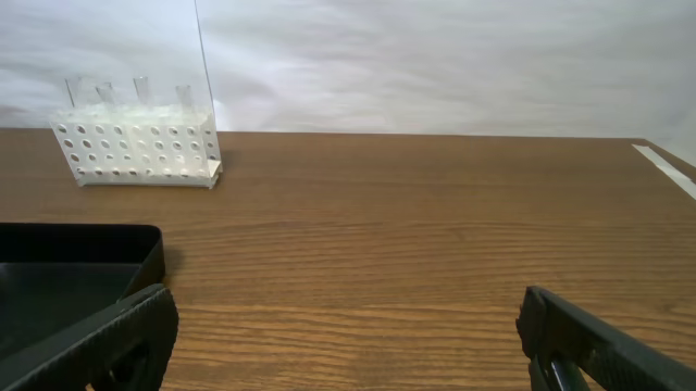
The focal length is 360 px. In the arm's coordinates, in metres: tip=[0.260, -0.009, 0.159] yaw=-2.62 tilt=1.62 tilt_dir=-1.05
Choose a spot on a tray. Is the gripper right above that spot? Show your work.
Tray: pixel (76, 266)
Going straight down, the gripper lands: below the image
Gap right in the image ≈ -0.266 m
Gap up in the image ≈ 0.165 m
Image right, in the arm's axes = (cos(yaw), sin(yaw)) = (cos(-2.62), sin(-2.62)) = (-0.867, -0.498)
Image up, in the arm's axes = (-sin(yaw), cos(yaw)) = (0.498, -0.867)
Move = gap right · image right + gap up · image up = -0.266 · (-0.867, -0.498) + 0.165 · (0.498, -0.867) = (0.313, -0.011) m
New position = tip + move = (0.260, -0.009) + (0.313, -0.011) = (0.573, -0.020) m
Distance to move = √(0.313² + (-0.011)²) = 0.313 m
Lined up (within 0.02 m)? 0.313 ≥ 0.02, so no
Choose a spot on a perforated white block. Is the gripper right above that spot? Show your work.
Perforated white block: pixel (136, 146)
Going straight down, the gripper lands: below the image
Gap right in the image ≈ -0.281 m
Gap up in the image ≈ 0.320 m
Image right, in the arm's axes = (cos(yaw), sin(yaw)) = (cos(-2.62), sin(-2.62)) = (-0.867, -0.498)
Image up, in the arm's axes = (-sin(yaw), cos(yaw)) = (0.498, -0.867)
Move = gap right · image right + gap up · image up = -0.281 · (-0.867, -0.498) + 0.320 · (0.498, -0.867) = (0.403, -0.138) m
New position = tip + move = (0.260, -0.009) + (0.403, -0.138) = (0.663, -0.147) m
Distance to move = √(0.403² + (-0.138)²) = 0.426 m
Lined up (within 0.02 m)? 0.426 ≥ 0.02, so no
